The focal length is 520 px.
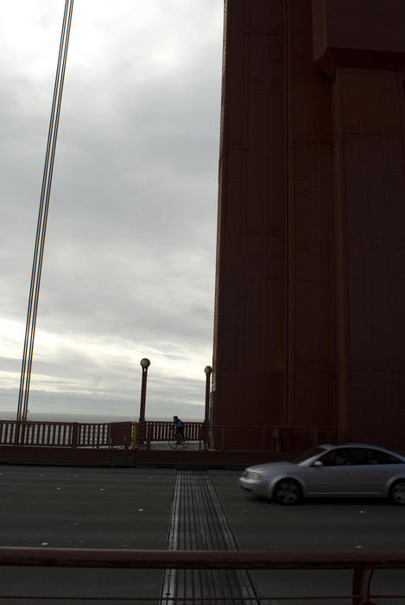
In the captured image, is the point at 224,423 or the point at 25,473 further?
the point at 224,423

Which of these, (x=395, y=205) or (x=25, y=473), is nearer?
(x=25, y=473)

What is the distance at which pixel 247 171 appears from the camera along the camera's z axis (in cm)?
2384

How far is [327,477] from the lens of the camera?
1130 cm

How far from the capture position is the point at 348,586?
18.3 ft

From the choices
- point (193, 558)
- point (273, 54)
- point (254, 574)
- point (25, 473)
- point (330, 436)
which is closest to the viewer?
point (193, 558)

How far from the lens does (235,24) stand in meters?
25.3

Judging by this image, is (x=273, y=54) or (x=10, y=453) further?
(x=273, y=54)

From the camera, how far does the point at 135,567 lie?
262 cm

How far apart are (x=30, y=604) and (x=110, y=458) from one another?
13407 millimetres

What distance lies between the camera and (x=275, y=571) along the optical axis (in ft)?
20.0

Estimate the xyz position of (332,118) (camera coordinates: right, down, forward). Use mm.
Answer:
(5823, -8249, 23562)

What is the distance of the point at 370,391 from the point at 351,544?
45.3ft

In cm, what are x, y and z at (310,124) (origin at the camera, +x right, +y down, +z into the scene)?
(485, -797, 2355)

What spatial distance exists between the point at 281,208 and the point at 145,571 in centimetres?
1942

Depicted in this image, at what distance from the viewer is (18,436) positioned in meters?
18.1

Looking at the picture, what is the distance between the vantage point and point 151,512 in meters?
9.68

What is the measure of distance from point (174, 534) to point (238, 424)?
14.3 m

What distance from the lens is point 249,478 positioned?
37.7 feet

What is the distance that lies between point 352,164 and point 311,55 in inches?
235

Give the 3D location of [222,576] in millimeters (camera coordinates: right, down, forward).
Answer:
(223, 3063, 5875)

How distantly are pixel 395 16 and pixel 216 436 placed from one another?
1928 cm

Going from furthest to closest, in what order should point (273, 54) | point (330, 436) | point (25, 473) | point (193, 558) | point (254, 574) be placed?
point (273, 54) → point (330, 436) → point (25, 473) → point (254, 574) → point (193, 558)
